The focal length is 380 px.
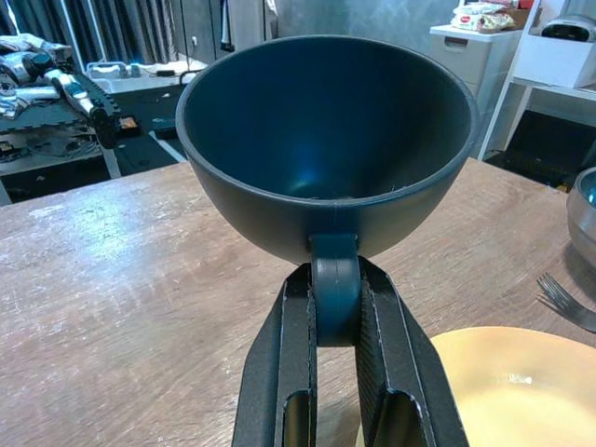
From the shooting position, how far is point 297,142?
16.6cm

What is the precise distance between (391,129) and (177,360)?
0.194 metres

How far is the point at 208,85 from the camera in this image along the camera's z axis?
0.424 ft

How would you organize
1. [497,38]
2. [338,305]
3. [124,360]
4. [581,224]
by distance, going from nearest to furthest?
[338,305] < [124,360] < [581,224] < [497,38]

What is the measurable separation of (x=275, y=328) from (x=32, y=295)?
0.293 m

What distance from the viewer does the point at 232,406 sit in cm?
21.6

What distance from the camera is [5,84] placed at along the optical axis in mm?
1451

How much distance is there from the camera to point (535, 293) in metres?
0.299

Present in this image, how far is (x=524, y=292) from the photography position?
0.300 m

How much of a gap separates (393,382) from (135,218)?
0.371m

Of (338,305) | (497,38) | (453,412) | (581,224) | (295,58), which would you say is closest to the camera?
(453,412)

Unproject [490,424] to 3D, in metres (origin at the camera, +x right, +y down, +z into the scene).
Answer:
(0.099, 0.109, 0.201)

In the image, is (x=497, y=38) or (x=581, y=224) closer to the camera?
(x=581, y=224)

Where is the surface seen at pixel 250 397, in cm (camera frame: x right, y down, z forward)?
(-0.9, 3.1, 6.6)

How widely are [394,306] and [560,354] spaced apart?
8.24 inches

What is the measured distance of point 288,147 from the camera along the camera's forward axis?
165 millimetres

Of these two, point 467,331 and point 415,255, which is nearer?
point 467,331

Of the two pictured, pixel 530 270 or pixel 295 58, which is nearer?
pixel 295 58

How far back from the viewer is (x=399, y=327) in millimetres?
77

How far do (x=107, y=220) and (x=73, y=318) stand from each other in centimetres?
13.4

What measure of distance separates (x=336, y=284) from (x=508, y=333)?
0.204 m

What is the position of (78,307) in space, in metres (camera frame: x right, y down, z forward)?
(-0.167, 0.065, 0.280)

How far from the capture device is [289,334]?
0.251 ft
